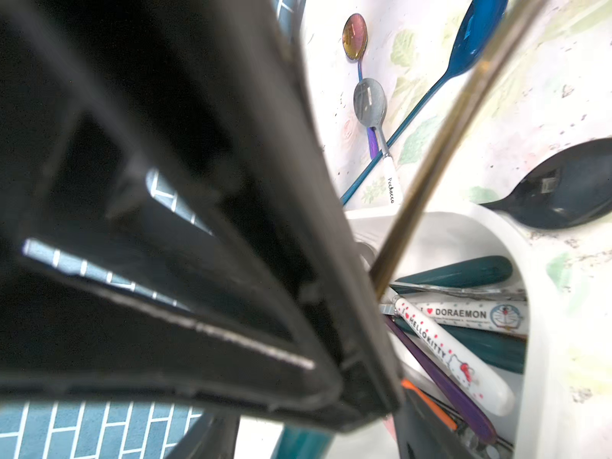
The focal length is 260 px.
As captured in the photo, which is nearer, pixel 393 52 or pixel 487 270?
pixel 487 270

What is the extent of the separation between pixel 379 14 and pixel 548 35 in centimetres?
21.8

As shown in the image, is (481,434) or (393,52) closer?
(481,434)

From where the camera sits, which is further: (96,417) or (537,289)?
(96,417)

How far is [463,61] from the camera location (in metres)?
0.20

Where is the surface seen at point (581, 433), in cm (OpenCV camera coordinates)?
(12.3, 8.5, 10.4)

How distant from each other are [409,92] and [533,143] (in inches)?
4.98

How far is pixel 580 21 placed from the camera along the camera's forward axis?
0.465 feet

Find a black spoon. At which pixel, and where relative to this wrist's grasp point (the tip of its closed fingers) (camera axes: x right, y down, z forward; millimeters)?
(577, 183), offset (127, -77, 28)

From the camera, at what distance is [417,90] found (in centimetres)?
23.7

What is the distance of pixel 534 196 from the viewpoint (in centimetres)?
13.5

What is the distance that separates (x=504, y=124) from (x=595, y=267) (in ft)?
0.31

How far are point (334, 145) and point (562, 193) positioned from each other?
25.3cm

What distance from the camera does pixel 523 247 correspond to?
8.8 cm

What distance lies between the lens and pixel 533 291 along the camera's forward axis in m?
0.08

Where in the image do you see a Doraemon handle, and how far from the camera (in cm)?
[470, 313], 13.9 cm

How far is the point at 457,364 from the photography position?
118mm

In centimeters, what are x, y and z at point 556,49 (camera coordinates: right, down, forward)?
(14.5, -9.7, 14.8)

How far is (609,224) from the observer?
0.11 meters
